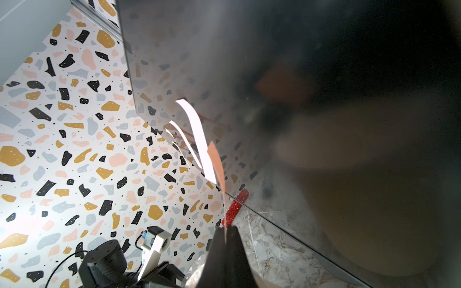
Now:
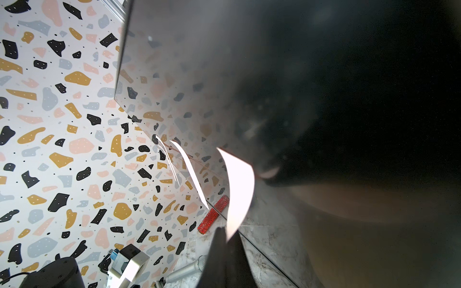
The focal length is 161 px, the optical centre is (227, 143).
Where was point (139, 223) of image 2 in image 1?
[170, 222]
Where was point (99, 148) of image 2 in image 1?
[131, 160]
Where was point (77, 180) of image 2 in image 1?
[117, 188]
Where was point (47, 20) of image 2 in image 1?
[86, 67]
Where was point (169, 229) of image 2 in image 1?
[197, 227]
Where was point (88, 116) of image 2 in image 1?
[121, 135]
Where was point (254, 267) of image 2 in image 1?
[274, 249]
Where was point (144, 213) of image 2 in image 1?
[173, 213]
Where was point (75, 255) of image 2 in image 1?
[122, 252]
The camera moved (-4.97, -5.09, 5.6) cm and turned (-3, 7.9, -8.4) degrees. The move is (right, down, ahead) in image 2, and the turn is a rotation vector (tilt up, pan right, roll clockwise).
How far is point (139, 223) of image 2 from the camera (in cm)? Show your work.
Match in image 1: (170, 222)
Lens distortion: small, but non-square pixels can throw off triangulation
Estimated depth ≈ 66.3 cm
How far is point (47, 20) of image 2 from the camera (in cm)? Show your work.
Match in image 1: (86, 67)
Lens distortion: small, but non-square pixels can throw off triangulation
Estimated depth ≈ 48.2 cm
